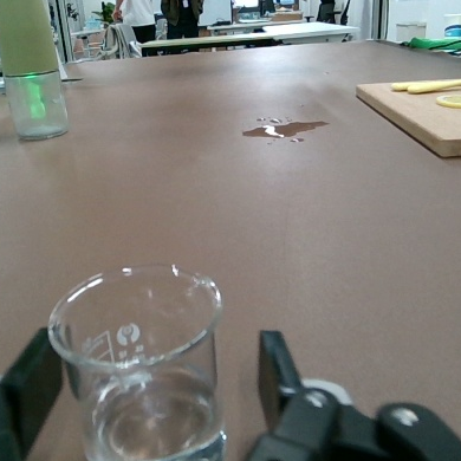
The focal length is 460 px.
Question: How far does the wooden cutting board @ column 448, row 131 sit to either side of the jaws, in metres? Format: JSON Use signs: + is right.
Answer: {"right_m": 0.250}

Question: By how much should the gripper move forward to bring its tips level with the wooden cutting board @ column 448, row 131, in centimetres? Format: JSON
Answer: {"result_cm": 26.5}

